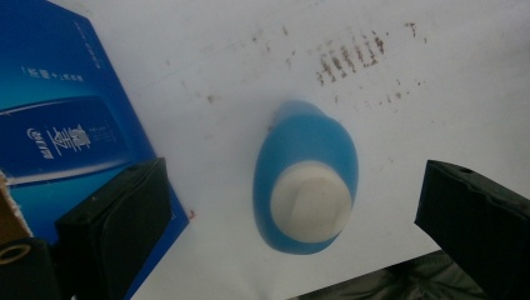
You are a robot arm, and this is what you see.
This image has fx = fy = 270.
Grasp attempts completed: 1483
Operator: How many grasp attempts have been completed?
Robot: 1483 grasp attempts
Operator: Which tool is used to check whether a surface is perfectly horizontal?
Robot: A spirit level
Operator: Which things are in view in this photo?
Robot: A blue object with a white top, a blue printed package, two dark gripper fingers and a white surface with brownish marks are in view.
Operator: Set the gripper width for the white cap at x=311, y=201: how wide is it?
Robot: Around 3.2 centimetres across.
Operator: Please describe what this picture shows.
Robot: A gripper's dark fingers are positioned on either side of a blue object with a white top, which stands on a marked white surface beside a blue printed package.
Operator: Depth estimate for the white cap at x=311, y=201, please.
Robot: Its depth is about 10.8 centimetres.
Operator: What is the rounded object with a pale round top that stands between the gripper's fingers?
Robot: A capped bottle or container
